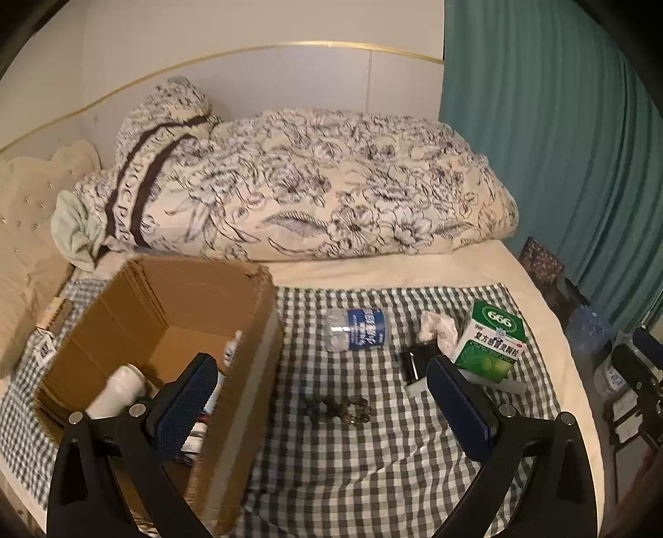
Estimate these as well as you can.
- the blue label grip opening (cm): 4.9
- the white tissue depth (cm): 31.7
